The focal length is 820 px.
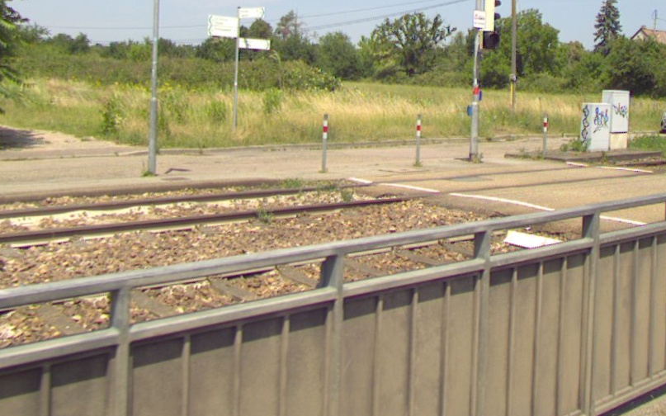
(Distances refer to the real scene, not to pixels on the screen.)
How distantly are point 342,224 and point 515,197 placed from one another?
281 centimetres

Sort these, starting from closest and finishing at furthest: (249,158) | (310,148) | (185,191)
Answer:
(185,191)
(249,158)
(310,148)

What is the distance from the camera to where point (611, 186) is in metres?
13.1

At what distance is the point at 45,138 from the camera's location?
20422 mm

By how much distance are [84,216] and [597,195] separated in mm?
6985

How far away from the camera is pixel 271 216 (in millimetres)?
9822

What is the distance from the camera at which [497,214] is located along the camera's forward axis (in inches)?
403

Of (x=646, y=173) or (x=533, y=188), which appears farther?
(x=646, y=173)

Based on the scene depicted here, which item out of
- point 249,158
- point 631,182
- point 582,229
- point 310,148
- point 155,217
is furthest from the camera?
point 310,148

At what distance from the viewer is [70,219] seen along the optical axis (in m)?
9.61

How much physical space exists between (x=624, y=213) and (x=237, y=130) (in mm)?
13254

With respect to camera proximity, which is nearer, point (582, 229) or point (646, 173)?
point (582, 229)

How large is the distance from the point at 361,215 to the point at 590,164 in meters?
8.47

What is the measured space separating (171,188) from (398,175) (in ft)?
14.1

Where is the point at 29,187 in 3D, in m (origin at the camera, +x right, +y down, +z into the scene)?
(-3.99, -0.27, 10.83)

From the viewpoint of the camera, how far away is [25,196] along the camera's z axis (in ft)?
33.0

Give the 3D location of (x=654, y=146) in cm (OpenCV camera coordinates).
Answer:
(825, -153, 2104)

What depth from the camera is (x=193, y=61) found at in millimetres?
52965

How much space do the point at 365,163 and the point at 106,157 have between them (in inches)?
226

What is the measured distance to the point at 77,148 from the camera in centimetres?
1905

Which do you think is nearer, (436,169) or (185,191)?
(185,191)

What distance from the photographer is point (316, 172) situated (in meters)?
14.1

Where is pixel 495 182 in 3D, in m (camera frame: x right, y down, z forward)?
(2.67, -0.43, 13.50)
